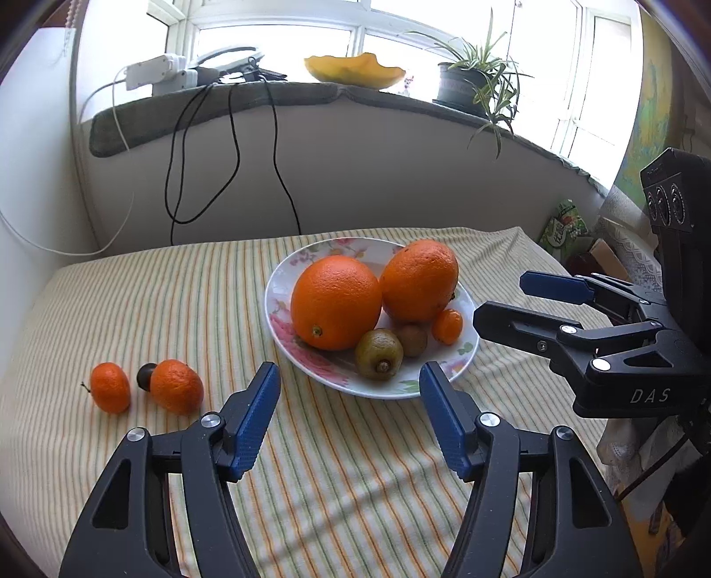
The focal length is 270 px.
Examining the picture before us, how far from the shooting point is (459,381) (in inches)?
7.94

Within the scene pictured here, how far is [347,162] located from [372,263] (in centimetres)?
24.3

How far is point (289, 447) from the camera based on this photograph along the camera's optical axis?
149mm

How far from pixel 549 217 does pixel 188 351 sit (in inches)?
37.42

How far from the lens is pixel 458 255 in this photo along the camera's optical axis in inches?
13.62

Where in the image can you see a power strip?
[156, 74]

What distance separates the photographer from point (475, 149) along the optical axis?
461mm

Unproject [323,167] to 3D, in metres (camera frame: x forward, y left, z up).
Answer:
(0.415, 0.044, 0.211)

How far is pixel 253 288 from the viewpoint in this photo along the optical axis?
0.251m

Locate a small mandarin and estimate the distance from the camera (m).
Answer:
(448,327), 0.195 m

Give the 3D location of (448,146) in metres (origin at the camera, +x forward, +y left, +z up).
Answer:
(0.446, -0.189, 0.288)

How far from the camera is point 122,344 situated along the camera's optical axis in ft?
0.574

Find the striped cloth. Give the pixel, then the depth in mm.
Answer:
(333, 467), 142 mm

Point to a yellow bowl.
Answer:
(356, 69)

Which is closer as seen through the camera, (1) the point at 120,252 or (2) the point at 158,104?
(2) the point at 158,104

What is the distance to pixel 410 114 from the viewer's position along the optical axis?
0.387 m

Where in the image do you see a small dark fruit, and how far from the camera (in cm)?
[145, 376], 14.7 cm

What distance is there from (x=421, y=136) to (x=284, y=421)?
1.584 feet

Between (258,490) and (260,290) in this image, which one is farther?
(260,290)

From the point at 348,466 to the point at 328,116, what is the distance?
1.441 ft

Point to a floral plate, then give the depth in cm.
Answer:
(285, 285), 22.2 cm

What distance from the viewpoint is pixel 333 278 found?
0.568ft

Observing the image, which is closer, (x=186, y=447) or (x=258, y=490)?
(x=186, y=447)
